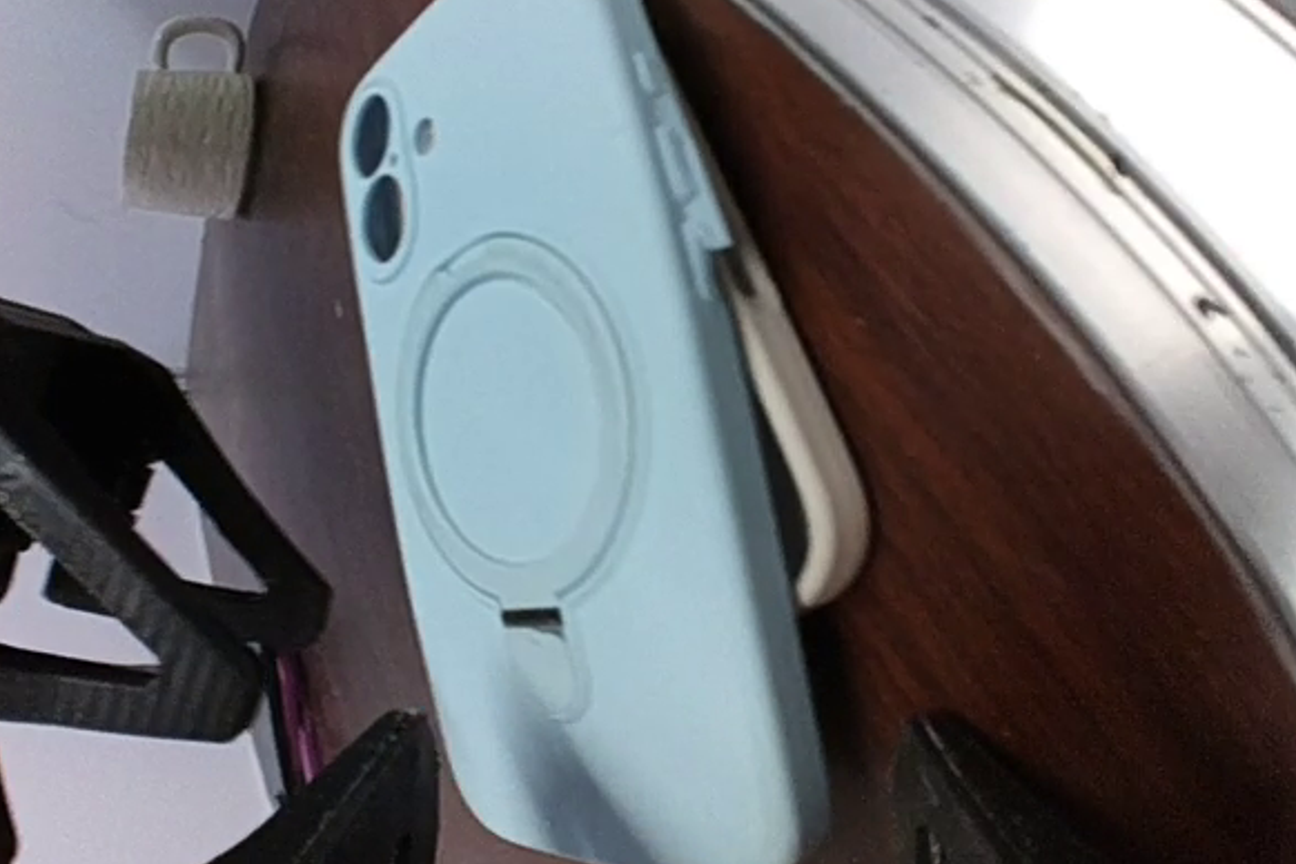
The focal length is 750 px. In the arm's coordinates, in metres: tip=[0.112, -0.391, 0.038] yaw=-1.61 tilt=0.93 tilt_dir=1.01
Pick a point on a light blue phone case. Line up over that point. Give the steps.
Light blue phone case: at (597, 577)
Where the gripper would land: (666, 762)
Gap right in the picture ~ -0.009 m
Gap up in the picture ~ 0.026 m
Picture right, in the arm's axes = (cos(yaw), sin(yaw)) = (cos(-1.61), sin(-1.61)) = (-0.039, -0.999)
Picture up, in the arm's axes = (-sin(yaw), cos(yaw)) = (0.999, -0.039)
Move = gap right * picture right + gap up * picture up = -0.009 * (-0.039, -0.999) + 0.026 * (0.999, -0.039) = (0.026, 0.008) m
Target = tip + move = (0.112, -0.391) + (0.026, 0.008) = (0.138, -0.383) m
Length of the move = sqrt(0.026**2 + 0.008**2) = 0.027 m
Lined up already (within 0.02 m)? 0.027 >= 0.02, so no
